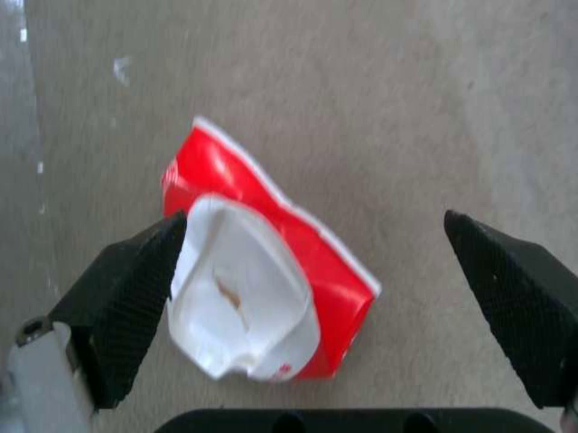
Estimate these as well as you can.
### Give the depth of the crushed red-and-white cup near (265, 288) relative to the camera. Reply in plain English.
The range from the camera to the crushed red-and-white cup near (265, 288) is 182 mm.

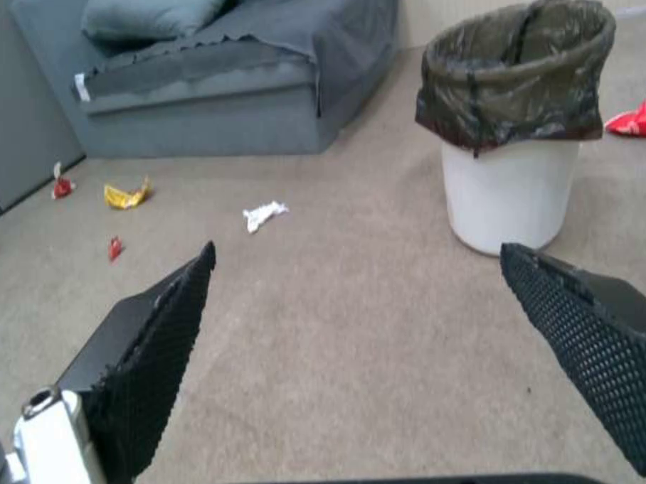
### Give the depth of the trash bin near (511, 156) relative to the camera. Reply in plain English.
The range from the camera to the trash bin near (511, 156) is 518 mm.

